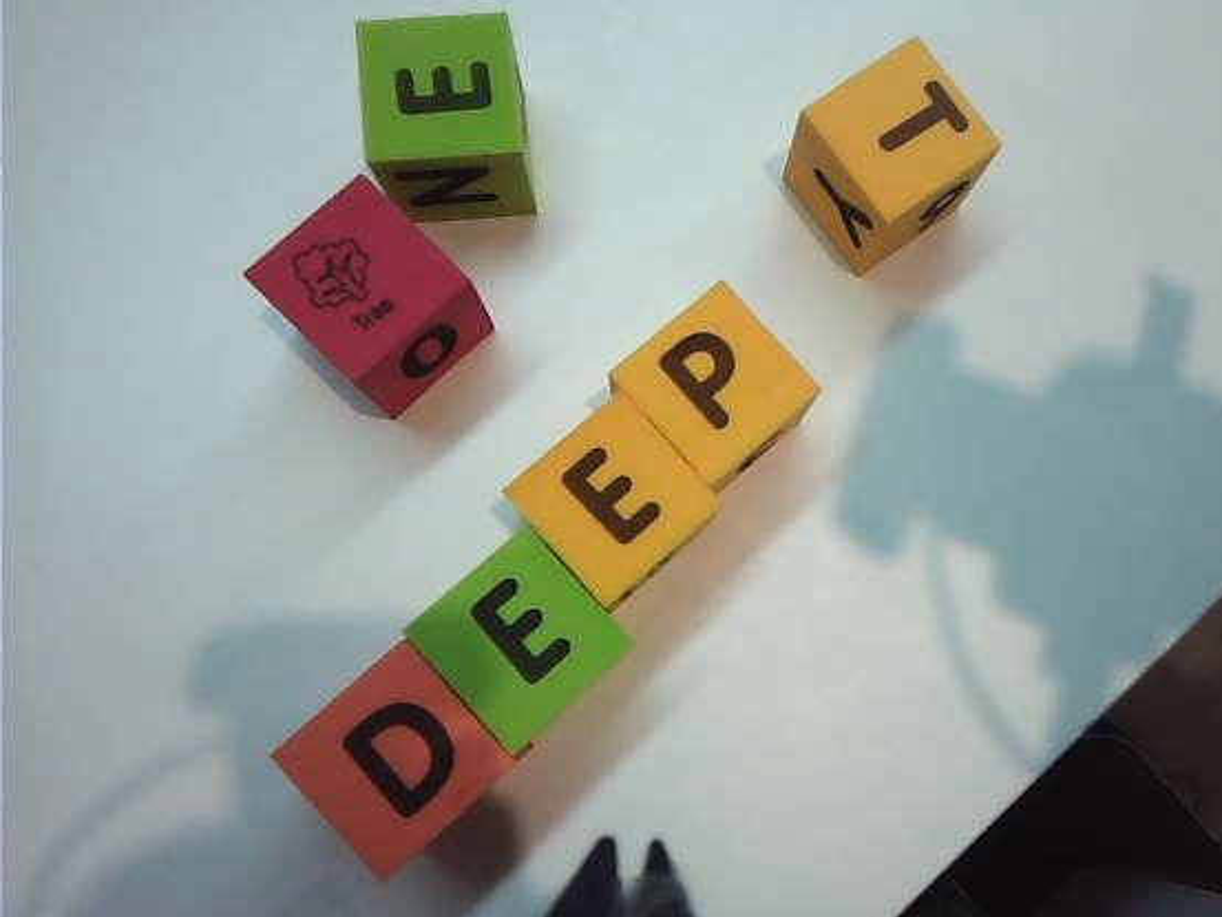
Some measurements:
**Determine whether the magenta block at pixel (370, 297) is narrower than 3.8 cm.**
nope

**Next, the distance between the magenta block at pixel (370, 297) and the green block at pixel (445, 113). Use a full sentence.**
The Euclidean distance from the magenta block at pixel (370, 297) to the green block at pixel (445, 113) measures 6.8 cm.

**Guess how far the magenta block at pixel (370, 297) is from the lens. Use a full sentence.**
In camera coordinates, the magenta block at pixel (370, 297) has a depth of 32.2 cm.

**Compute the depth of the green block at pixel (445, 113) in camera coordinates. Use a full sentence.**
Along the camera's viewing axis, the green block at pixel (445, 113) is 33.5 cm out.

